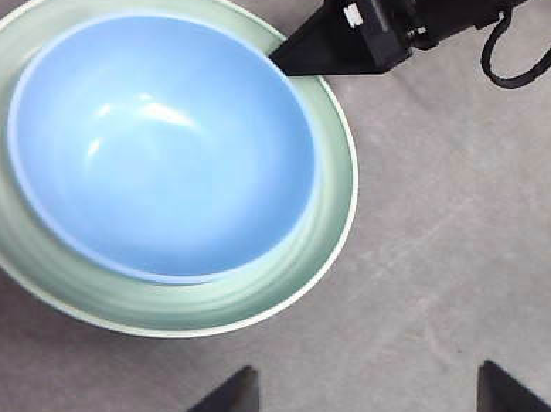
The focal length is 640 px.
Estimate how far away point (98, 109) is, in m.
0.331
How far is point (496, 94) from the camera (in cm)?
47.7
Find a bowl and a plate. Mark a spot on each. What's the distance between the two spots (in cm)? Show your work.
Bowl: pixel (163, 143), depth ≈ 34.8 cm
Plate: pixel (333, 191), depth ≈ 36.4 cm
Gap in the image plane ≈ 9.4 cm
Depth gap = 36.4 − 34.8 = 1.6 cm
Straight-line distance = √(gap in the image plane² + depth gap²) = √(9.4² + 1.6²) = 9.5 cm
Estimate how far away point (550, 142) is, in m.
0.478
